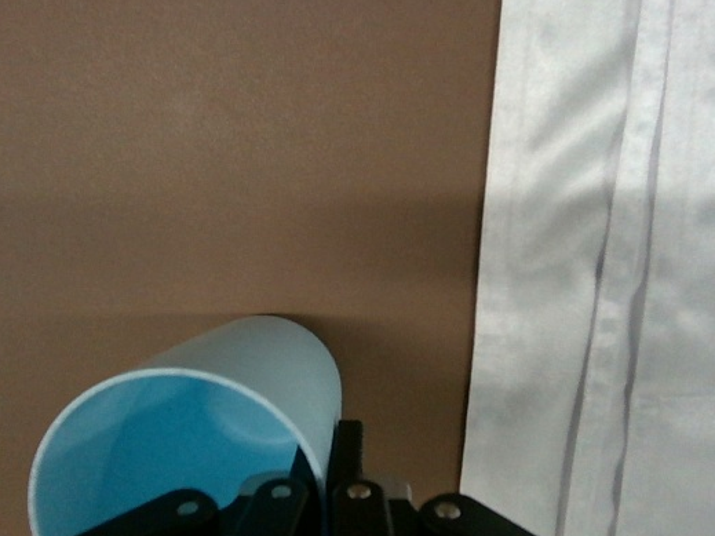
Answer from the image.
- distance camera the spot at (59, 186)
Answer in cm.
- 19.6 centimetres
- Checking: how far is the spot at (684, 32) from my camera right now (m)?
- 0.174 metres
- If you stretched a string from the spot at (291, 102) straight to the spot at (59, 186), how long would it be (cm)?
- 9.1 centimetres
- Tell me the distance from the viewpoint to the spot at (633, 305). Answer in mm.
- 191 millimetres
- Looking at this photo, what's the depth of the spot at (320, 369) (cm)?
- 17.5 centimetres
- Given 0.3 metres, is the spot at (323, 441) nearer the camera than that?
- Yep
